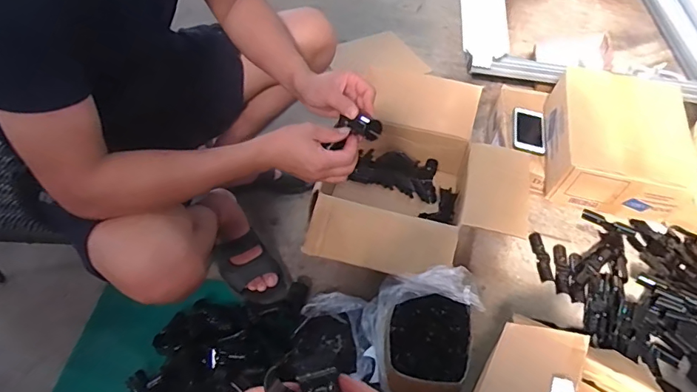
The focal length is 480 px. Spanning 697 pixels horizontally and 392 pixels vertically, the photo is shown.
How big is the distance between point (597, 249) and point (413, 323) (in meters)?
0.514

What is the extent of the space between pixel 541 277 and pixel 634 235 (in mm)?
290

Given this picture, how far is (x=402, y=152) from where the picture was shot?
48.60 inches

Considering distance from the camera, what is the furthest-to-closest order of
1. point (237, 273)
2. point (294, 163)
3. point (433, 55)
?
point (433, 55)
point (237, 273)
point (294, 163)

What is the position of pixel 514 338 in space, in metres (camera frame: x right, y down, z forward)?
(0.282, 0.242, 0.809)

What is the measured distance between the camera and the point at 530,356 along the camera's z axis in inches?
30.63

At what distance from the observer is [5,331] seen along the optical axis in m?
0.949

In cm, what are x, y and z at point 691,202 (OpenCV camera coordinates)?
(79.5, 1.5, 110.4)

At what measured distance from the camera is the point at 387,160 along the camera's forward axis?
1241mm

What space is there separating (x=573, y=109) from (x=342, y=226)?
1.954ft

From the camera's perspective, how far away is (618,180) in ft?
3.318

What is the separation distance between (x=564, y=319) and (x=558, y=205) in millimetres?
314

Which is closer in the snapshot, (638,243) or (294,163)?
(294,163)

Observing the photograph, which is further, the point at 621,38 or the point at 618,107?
the point at 621,38

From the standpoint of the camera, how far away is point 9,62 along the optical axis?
2.299 ft

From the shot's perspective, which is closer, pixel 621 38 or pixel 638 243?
pixel 638 243

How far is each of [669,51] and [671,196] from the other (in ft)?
3.175

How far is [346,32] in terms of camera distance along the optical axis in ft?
5.567

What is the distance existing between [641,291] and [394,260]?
57.2 cm

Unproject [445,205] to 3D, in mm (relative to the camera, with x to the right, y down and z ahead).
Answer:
(242, 25, 1184)

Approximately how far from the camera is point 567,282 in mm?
1069

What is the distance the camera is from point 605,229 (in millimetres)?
1174

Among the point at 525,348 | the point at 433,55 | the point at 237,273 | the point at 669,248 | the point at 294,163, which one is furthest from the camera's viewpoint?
the point at 433,55
